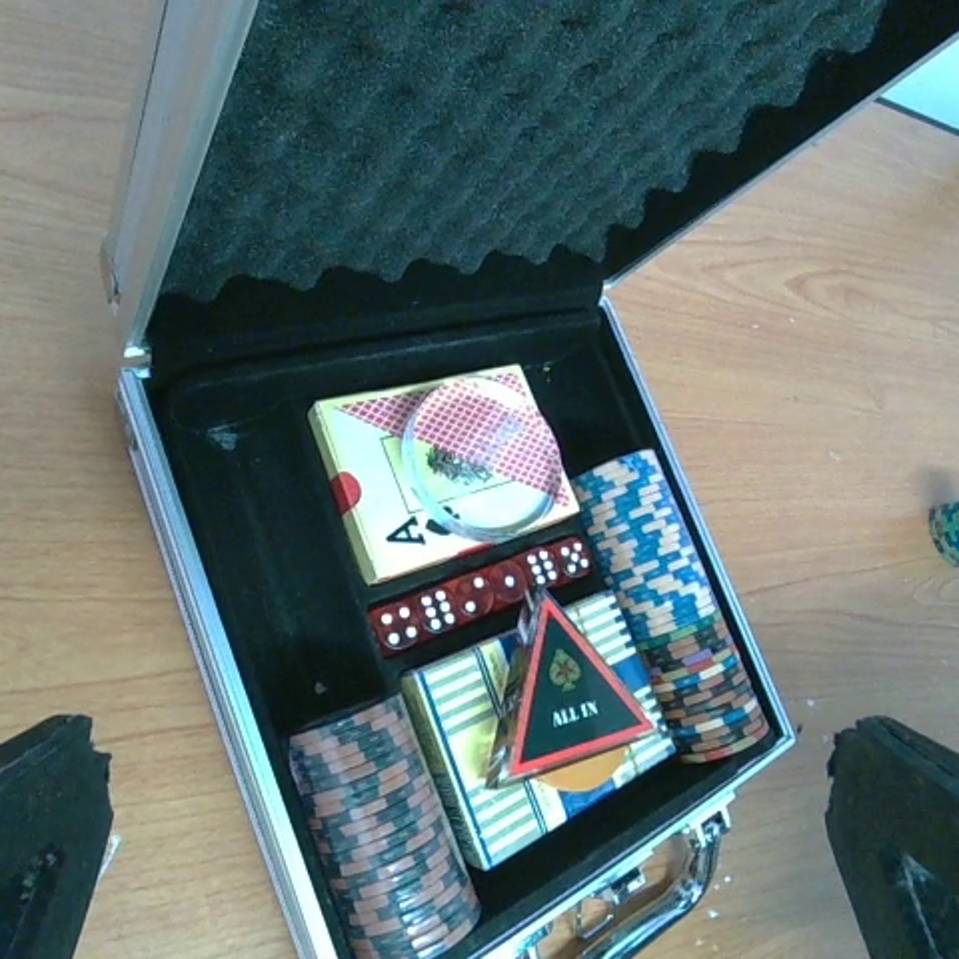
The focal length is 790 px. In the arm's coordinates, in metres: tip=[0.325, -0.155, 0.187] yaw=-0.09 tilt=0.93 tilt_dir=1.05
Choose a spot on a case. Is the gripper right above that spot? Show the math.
Case: pixel (374, 194)
Spot straight below the gripper: (194, 787)
Offset right in the image ~ 0.013 m
Offset up in the image ~ 0.157 m
Image right, in the arm's axes = (cos(yaw), sin(yaw)) = (cos(-0.09), sin(-0.09)) = (0.996, -0.090)
Image up, in the arm's axes = (-sin(yaw), cos(yaw)) = (0.090, 0.996)
Move = offset right * image right + offset up * image up = 0.013 * (0.996, -0.090) + 0.157 * (0.090, 0.996) = (0.027, 0.155) m
New position = tip + move = (0.325, -0.155) + (0.027, 0.155) = (0.352, 0.000) m
Length of the move = sqrt(0.027**2 + 0.155**2) = 0.157 m
Lined up (within 0.02 m)? 0.157 >= 0.02, so no
